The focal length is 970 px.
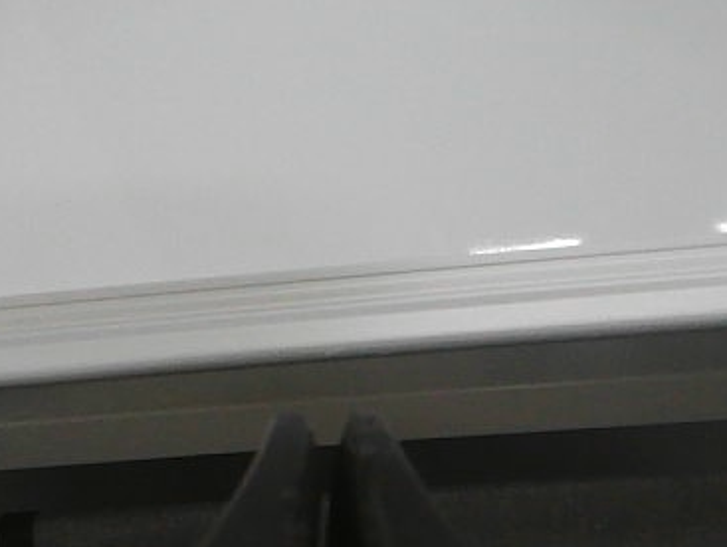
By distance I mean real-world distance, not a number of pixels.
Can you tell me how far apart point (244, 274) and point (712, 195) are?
10.5cm

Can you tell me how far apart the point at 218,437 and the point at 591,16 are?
5.54 inches

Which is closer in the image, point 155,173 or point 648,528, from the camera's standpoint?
point 155,173

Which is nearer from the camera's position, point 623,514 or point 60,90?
point 60,90

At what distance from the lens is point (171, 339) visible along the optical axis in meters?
0.220

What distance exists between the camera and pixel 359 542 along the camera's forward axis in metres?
0.089

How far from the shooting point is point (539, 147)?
8.62 inches

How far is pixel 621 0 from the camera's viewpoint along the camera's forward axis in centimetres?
21.7

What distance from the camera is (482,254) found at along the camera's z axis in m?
0.220

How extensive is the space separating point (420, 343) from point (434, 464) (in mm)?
96

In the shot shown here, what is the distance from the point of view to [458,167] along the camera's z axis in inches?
8.67

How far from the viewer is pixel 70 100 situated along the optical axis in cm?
22.4

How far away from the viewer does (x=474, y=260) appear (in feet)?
0.720

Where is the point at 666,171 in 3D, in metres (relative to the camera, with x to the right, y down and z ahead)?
(0.067, -0.023, 0.217)

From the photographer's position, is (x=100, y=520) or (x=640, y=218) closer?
(x=640, y=218)

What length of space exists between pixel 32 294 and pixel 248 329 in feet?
0.169

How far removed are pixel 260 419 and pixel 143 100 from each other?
85 millimetres

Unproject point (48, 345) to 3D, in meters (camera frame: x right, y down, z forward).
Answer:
(-0.072, 0.016, 0.222)

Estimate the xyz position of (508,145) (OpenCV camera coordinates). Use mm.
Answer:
(32, -29, 219)

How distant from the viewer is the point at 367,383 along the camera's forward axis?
9.21 inches
